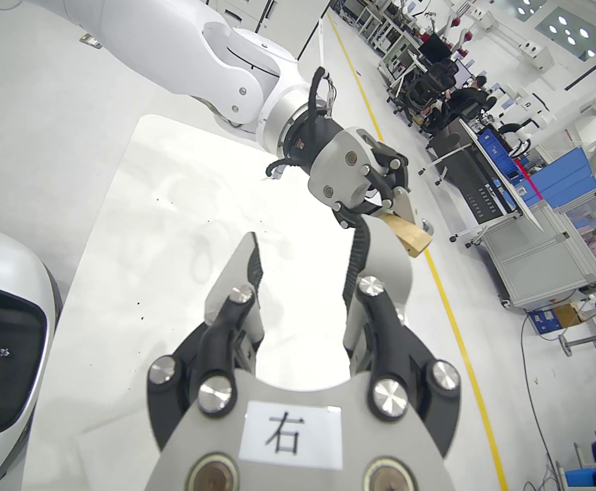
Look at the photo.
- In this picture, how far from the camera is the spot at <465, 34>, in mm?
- Roughly 4446 millimetres from the viewpoint.
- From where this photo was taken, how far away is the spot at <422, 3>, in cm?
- Roughly 447.0 centimetres from the viewpoint.
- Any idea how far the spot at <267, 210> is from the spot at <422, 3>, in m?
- Looks like 7.084 metres.
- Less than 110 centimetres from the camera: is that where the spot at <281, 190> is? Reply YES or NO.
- YES
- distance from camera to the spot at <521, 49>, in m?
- Looks like 4.431 metres.
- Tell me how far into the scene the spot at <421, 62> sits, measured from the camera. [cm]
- 402.8 centimetres, roughly.
